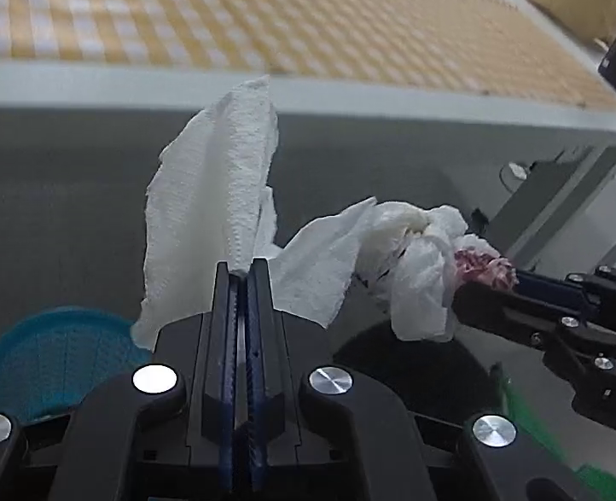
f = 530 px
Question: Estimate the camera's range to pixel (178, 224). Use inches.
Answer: approximately 5.8 inches

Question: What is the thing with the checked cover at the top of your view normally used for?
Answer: It is a table, normally used for putting things on, eating or working at.

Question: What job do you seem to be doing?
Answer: Clearing away used tissues, it seems.

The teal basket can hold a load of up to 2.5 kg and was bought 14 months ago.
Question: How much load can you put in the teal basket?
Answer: The teal basket can hold up to 2.5 kg.

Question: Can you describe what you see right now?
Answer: My gripper and another one on the right are holding crumpled white tissues, one with a reddish patch, beside a table with a yellow-and-white checked cover, with a teal basket below on the left.

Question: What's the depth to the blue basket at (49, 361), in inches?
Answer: approximately 26.4 inches

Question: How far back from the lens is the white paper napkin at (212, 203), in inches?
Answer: approximately 5.6 inches

